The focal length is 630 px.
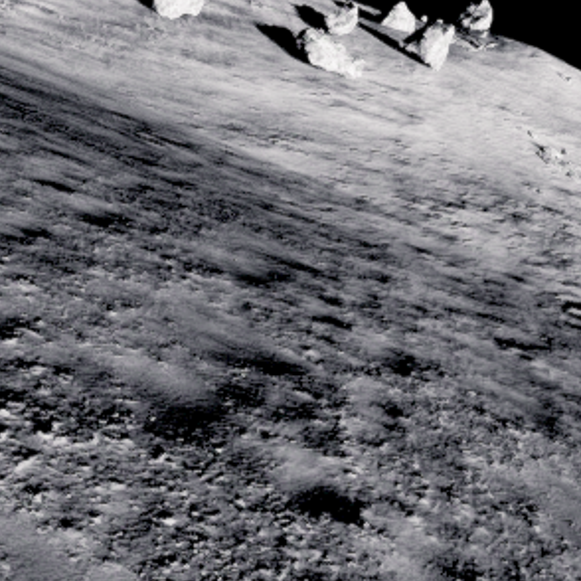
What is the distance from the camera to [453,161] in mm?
28595

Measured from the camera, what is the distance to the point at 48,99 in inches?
538

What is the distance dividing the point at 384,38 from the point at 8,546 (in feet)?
150

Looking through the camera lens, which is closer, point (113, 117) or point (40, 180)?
point (40, 180)

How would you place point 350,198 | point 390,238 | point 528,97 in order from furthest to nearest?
point 528,97
point 350,198
point 390,238

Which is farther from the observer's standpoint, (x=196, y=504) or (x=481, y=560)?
(x=481, y=560)

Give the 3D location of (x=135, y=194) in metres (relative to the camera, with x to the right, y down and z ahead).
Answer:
(-2.44, -1.49, 9.66)

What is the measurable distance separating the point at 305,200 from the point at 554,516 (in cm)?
1079

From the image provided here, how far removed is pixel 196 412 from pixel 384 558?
5.34 feet

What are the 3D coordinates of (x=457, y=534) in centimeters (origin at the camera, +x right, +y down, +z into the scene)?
(122, 186, 501)

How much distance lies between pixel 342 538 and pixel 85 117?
12003 mm

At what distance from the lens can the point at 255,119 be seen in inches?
891

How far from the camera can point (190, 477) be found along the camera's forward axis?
3.94 metres

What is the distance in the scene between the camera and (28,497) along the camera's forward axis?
3062 millimetres

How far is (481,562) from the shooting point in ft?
15.8

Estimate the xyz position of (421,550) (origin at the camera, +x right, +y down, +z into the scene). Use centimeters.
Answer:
(88, 182, 455)

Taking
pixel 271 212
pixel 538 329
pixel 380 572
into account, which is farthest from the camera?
pixel 538 329

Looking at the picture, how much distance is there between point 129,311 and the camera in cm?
575

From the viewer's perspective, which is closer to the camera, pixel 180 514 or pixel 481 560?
pixel 180 514

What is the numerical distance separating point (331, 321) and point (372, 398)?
6.19ft

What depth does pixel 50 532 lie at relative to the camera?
2.93 metres

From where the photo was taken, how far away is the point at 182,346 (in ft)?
18.4

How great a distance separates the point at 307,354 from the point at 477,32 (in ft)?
219
